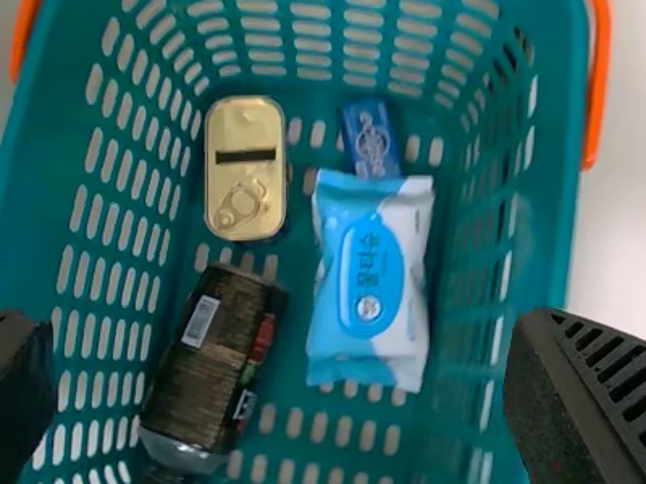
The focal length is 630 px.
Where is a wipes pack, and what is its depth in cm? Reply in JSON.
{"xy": [367, 329], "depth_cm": 41.9}
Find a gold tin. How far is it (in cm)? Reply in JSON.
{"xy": [246, 152], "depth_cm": 44.0}
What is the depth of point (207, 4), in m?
0.394
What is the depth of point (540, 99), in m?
0.313
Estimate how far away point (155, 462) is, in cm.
41.3
